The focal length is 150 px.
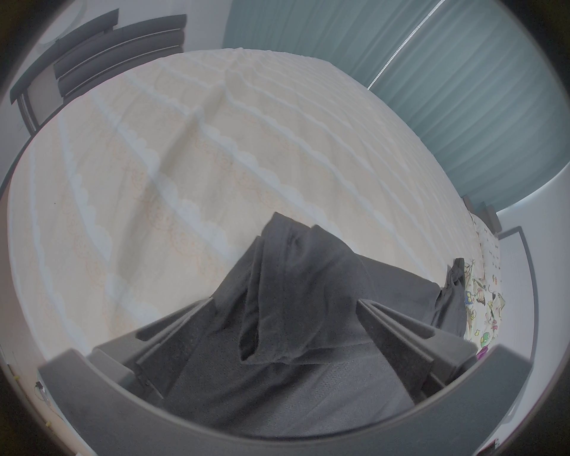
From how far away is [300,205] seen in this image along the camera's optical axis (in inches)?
5.69

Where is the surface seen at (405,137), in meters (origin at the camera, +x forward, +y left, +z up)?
(0.460, -0.483, 0.358)

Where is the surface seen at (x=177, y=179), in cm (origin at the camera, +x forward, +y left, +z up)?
(11.1, 9.0, 4.1)

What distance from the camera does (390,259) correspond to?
0.549 ft

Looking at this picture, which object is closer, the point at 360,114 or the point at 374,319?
the point at 374,319

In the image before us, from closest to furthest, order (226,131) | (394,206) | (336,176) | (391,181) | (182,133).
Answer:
(182,133) < (226,131) < (336,176) < (394,206) < (391,181)

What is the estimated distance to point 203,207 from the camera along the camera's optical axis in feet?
0.372

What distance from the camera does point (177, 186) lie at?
11.0cm

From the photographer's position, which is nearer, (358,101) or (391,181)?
(391,181)

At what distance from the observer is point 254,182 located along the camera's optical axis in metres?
0.137

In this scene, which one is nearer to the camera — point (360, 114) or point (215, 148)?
point (215, 148)

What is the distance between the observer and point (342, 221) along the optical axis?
0.158m

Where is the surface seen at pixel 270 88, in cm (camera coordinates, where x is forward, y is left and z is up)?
(22.3, 2.4, 25.6)

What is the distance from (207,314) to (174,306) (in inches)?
1.06

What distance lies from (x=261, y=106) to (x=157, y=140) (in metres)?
0.149

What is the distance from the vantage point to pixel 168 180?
10.7cm

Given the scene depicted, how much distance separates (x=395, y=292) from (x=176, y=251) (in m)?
0.209

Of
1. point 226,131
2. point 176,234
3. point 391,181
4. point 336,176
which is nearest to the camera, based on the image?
point 176,234

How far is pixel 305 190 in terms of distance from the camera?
0.154 m

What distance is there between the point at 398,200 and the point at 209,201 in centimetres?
28.1

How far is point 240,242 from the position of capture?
0.114 meters

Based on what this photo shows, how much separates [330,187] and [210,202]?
0.416 feet

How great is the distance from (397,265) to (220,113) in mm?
297
